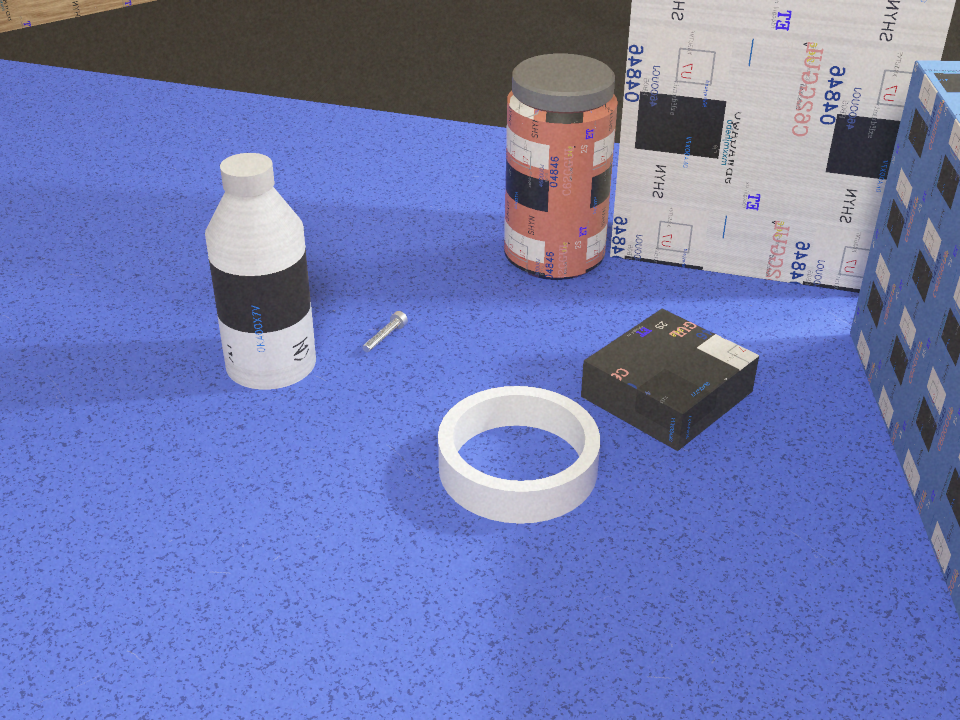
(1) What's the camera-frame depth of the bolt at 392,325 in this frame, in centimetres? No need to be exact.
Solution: 78
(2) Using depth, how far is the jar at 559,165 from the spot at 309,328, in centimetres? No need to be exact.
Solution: 20
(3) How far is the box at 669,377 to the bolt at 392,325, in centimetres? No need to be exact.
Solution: 19
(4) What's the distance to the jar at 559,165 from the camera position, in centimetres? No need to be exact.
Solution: 78
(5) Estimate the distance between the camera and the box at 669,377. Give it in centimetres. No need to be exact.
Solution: 70
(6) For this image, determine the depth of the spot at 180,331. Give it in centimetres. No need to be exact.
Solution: 79
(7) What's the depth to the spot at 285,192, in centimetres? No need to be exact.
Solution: 95
